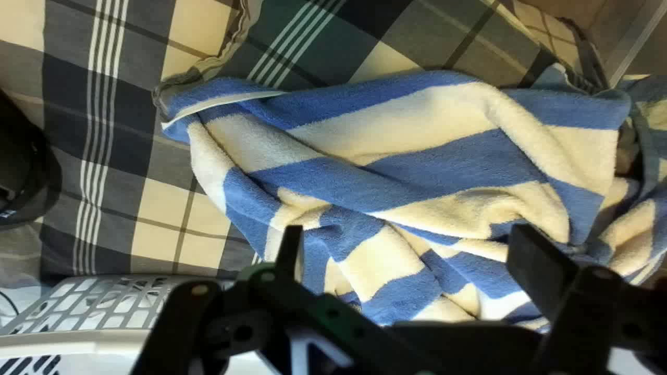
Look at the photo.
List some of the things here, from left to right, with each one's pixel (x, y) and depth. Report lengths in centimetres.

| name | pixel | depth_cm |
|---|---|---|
| black plastic object | [30, 174] | 59.5 |
| white plastic laundry basket | [100, 325] | 59.4 |
| blue white striped towel | [407, 192] | 40.8 |

